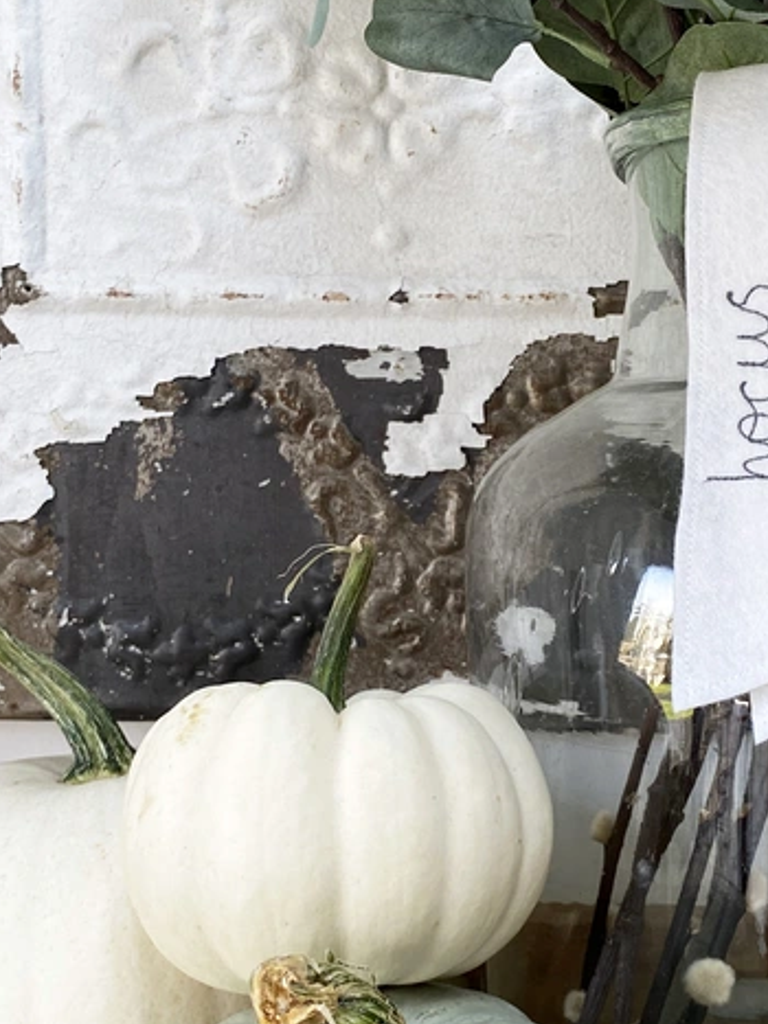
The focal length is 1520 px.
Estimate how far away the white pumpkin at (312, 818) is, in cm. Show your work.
Opposite edges: (121, 836), (552, 836)
Real span ≈ 14.8 cm
Apparent span = 552 - 121 = 431 px
Depth = focal length × real span / apparent span = 1520 × 14.8 / 431 = 52.2 cm
